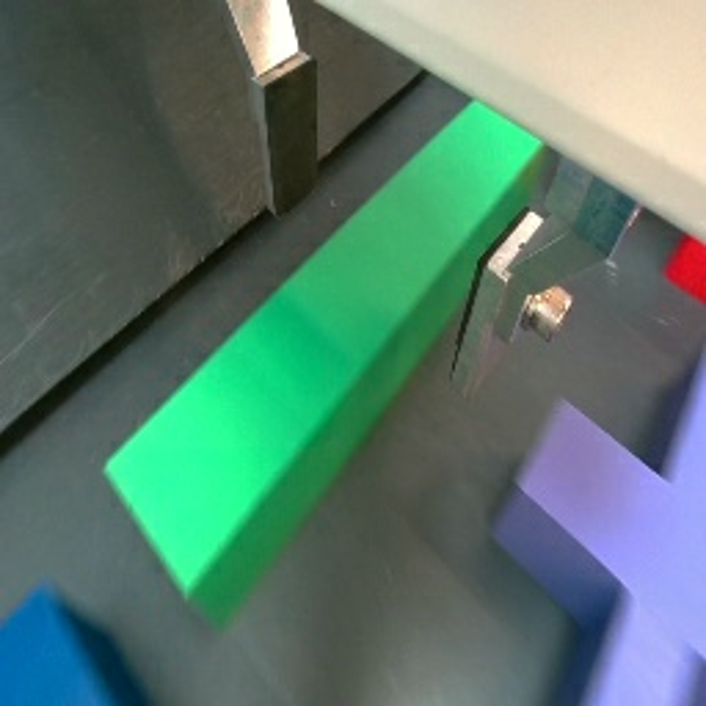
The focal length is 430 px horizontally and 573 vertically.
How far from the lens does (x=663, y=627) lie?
107mm

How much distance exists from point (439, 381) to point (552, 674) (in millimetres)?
83

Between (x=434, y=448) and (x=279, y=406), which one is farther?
(x=434, y=448)

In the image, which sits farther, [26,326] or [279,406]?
[26,326]

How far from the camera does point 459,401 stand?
172 millimetres

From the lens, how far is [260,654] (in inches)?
5.07

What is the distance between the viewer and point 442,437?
0.539 ft

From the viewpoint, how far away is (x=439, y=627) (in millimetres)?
134

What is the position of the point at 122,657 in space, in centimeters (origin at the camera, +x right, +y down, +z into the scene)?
(-6.5, 6.6, 12.5)

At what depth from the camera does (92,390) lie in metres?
0.168

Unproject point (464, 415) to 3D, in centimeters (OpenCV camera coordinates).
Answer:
(4.7, 1.7, 16.9)

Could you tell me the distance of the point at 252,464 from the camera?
0.118m

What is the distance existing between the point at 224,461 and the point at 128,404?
0.071 metres

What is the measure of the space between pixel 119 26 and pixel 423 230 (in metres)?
0.134

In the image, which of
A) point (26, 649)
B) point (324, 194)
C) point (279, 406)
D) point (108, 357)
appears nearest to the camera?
point (26, 649)

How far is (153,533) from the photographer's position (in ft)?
0.355

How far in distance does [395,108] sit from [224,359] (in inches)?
7.49

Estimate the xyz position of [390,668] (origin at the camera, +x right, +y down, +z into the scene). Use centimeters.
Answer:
(1.4, 7.0, 12.8)

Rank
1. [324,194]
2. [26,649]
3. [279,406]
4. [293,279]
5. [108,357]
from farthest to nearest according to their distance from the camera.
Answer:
1. [324,194]
2. [108,357]
3. [293,279]
4. [279,406]
5. [26,649]

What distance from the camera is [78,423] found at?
16.2 centimetres

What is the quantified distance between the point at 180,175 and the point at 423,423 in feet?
0.420

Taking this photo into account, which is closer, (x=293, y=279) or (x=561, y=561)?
(x=561, y=561)
